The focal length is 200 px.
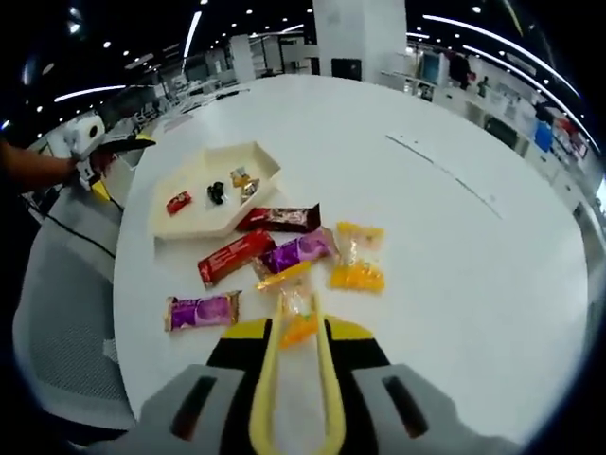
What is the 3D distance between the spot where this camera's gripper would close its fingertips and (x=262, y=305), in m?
0.065

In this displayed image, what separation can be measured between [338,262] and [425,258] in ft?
0.325

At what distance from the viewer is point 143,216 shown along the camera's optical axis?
0.283m

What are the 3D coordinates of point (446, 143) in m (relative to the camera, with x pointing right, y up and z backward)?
(0.357, 0.215, -0.348)

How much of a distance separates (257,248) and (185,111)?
1110 mm

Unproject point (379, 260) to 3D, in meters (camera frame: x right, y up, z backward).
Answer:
(0.081, -0.028, -0.189)

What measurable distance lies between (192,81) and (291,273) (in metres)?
6.299

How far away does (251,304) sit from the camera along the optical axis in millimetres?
174

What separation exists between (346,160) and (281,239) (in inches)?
7.24

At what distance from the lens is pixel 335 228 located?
0.220m

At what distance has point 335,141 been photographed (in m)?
0.357

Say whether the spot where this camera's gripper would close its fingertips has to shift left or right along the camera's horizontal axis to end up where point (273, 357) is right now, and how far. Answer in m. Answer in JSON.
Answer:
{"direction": "left", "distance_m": 0.022}

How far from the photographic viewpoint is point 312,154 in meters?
0.331

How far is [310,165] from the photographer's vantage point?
308 millimetres

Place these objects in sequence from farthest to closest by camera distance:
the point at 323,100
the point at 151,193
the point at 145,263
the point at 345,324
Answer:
the point at 323,100, the point at 151,193, the point at 145,263, the point at 345,324

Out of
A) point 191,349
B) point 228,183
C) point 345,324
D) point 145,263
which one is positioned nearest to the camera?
point 345,324

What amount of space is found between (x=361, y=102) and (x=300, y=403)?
757 mm

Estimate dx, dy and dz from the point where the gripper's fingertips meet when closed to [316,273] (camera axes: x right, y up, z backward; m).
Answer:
(0.006, 0.016, -0.061)

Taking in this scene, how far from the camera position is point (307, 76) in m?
1.150

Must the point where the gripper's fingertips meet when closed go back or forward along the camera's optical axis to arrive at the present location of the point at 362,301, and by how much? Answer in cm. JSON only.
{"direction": "forward", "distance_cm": 3.7}

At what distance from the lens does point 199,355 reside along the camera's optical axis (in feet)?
0.467

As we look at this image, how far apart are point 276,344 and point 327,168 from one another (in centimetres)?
27.1

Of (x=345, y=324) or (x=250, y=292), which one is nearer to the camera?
(x=345, y=324)

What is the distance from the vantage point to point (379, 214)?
228 millimetres

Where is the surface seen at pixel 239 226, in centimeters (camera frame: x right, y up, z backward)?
(-7.1, 0.7, -22.8)

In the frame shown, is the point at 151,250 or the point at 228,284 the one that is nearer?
the point at 228,284

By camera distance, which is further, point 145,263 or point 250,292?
point 145,263
